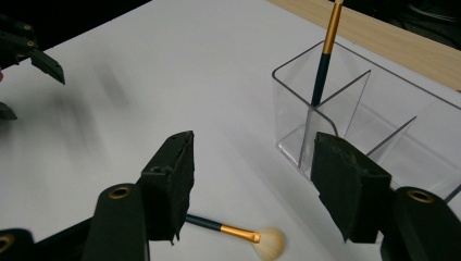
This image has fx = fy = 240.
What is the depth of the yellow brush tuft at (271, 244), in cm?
20.1
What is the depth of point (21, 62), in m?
0.459
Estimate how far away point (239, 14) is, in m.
0.428
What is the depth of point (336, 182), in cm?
7.9
